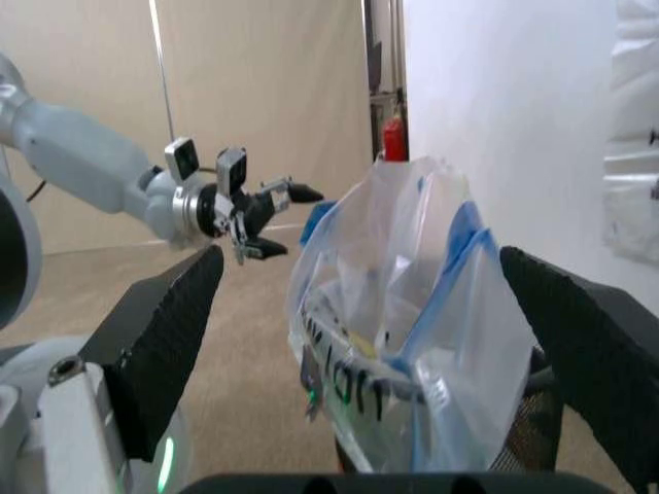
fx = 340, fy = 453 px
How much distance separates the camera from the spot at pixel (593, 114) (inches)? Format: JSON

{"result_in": 19.4}

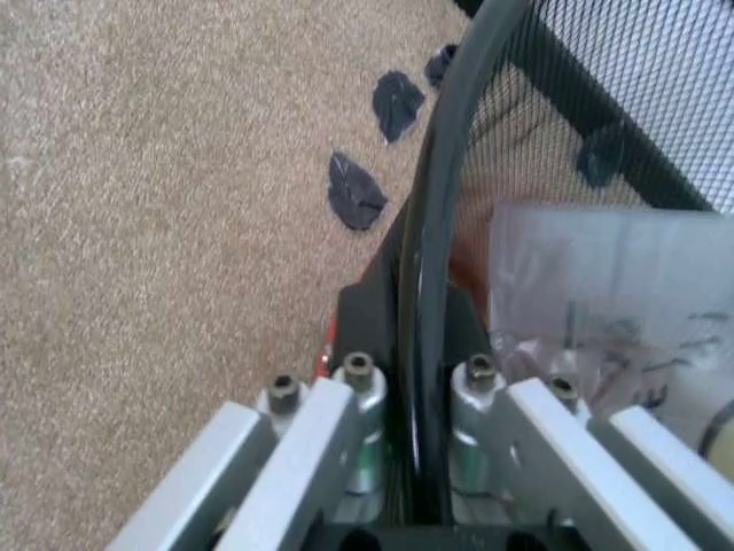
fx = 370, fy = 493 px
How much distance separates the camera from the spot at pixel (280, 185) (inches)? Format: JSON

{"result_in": 13.3}

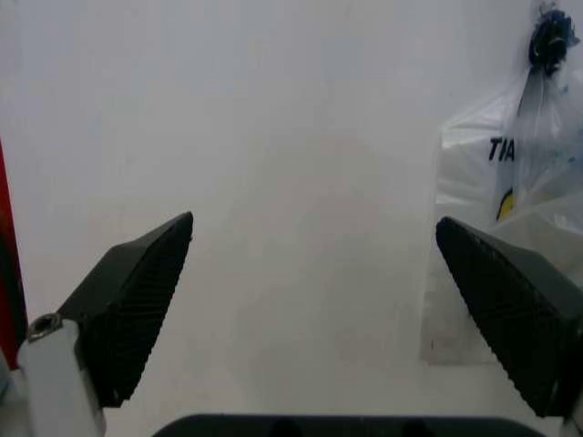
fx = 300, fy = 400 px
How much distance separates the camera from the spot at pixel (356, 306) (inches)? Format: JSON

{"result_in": 19.0}

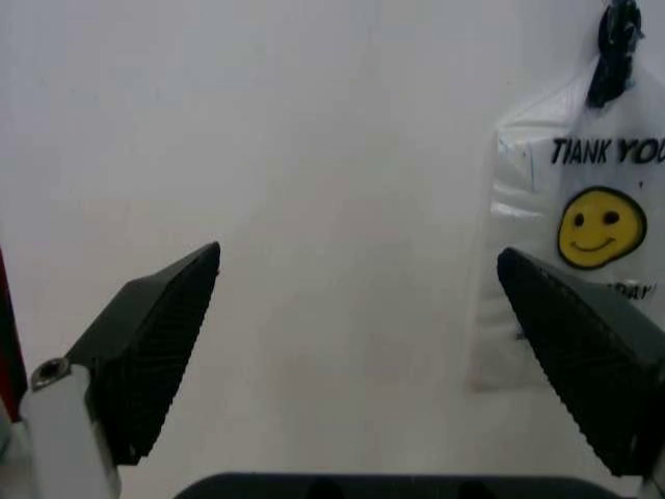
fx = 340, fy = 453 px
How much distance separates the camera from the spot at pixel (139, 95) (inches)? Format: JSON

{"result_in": 16.3}

